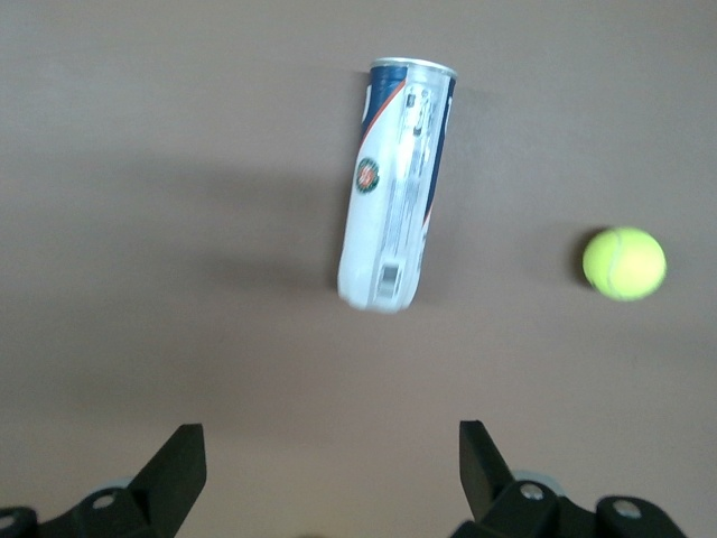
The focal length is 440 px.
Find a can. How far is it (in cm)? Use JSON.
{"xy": [409, 92], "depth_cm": 33.8}
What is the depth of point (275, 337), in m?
0.469
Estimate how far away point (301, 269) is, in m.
0.450
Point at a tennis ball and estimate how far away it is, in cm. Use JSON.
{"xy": [623, 258], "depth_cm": 38.4}
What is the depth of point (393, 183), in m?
0.357
